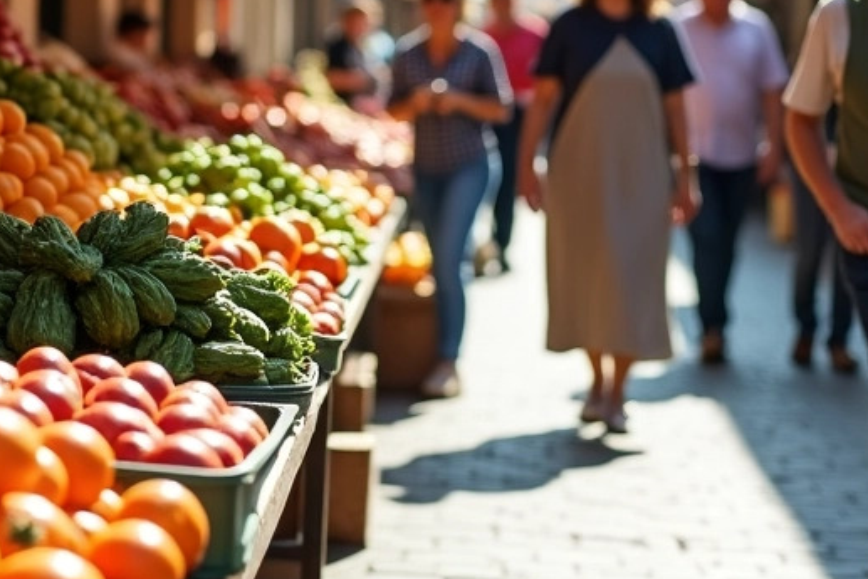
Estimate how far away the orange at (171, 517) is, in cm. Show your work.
Opposite edges: (122, 492), (205, 553)
Real size ≈ 14.0 cm
Size in pixels = √((205 - 122)² + (553 - 492)²) = 103 px
Focal length ≈ 2160 px
Depth = focal length · real size / size in pixels = 2160 · 14.0 / 103 = 293.6 cm
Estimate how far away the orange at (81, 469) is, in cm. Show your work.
Opposite edges: (61, 421), (87, 508)
Real size ≈ 12.8 cm
Size in pixels = √((87 - 61)² + (508 - 421)²) = 91 px
Depth = focal length · real size / size in pixels = 2160 · 12.8 / 91 = 303.8 cm
